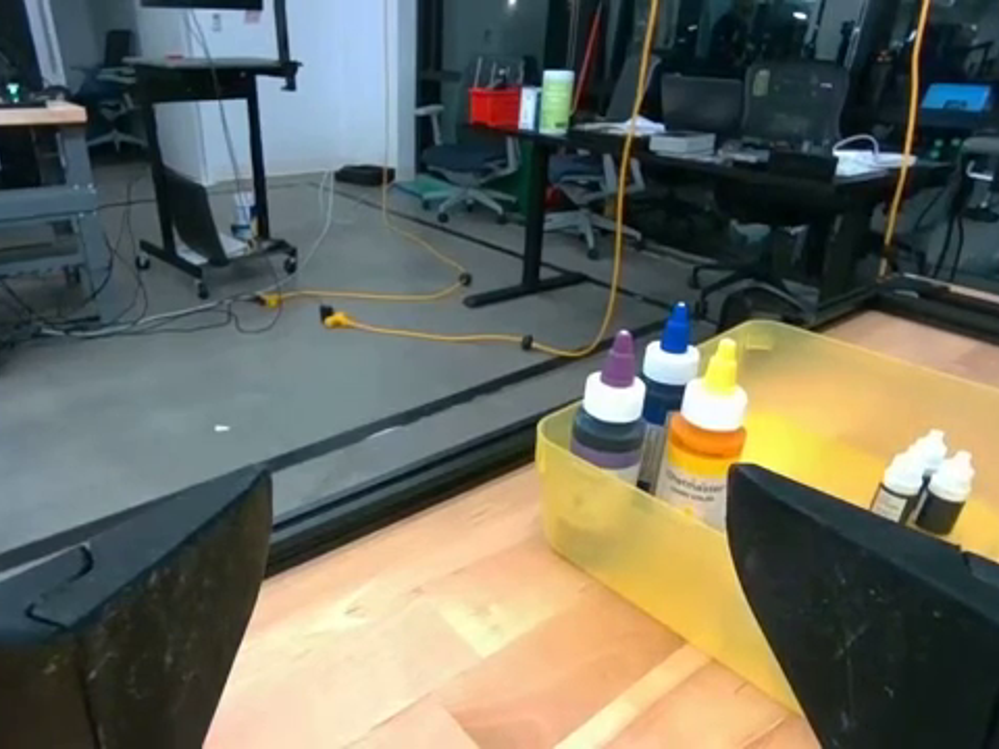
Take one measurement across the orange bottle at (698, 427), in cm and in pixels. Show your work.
Physical size ≈ 3.2 cm
Opposite edges: (671, 421), (743, 439)
Apparent size = √((743 − 671)² + (439 − 421)²) = 74 px
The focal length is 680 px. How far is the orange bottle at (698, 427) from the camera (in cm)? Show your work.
Depth = focal length × physical size ÷ apparent size = 680 × 3.2 ÷ 74 = 29.4 cm
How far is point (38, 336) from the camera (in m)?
2.586
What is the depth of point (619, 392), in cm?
30.9
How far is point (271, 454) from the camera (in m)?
1.886
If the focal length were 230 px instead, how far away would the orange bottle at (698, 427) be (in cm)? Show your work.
Depth = focal length × physical size ÷ apparent size = 230 × 3.2 ÷ 74 = 9.9 cm
